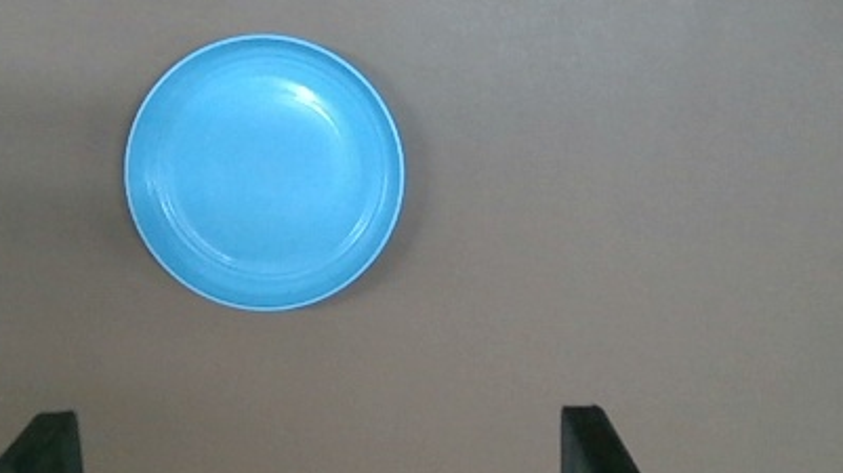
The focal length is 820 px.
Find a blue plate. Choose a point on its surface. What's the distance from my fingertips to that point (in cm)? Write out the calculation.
Where the fingertips would meet: pixel (323, 419), depth ≈ 16.4 cm
Blue plate: pixel (263, 171), depth ≈ 59.4 cm
Forward = object depth - fingertip depth = 59.4 - 16.4 = 43.0 cm
Right of the fingertips ≈ -7.1 cm
Down from the fingertips ≈ -2.5 cm
Total distance = sqrt(forward^2 + right^2 + down^2) = sqrt(43.0^2 + (-7.1)^2 + (-2.5)^2) = 43.7 cm
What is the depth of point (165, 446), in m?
0.616
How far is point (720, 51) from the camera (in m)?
0.591
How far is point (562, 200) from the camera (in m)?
0.600
